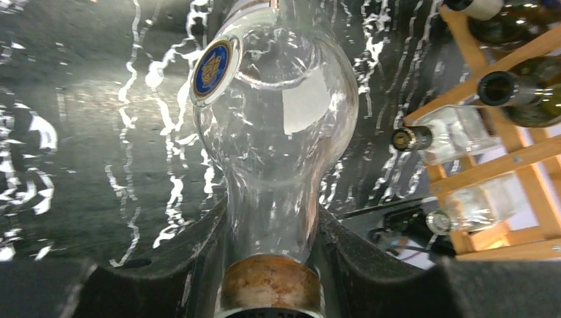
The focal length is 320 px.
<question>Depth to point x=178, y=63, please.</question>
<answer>Estimated at 25.6 centimeters.</answer>
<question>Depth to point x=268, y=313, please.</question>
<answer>Estimated at 8.5 centimeters.</answer>
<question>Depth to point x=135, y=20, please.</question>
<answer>Estimated at 22.6 centimeters.</answer>
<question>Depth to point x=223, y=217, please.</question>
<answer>Estimated at 11.1 centimeters.</answer>
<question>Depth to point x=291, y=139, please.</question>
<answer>Estimated at 10.1 centimeters.</answer>
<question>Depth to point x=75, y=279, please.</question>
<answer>Estimated at 3.4 centimeters.</answer>
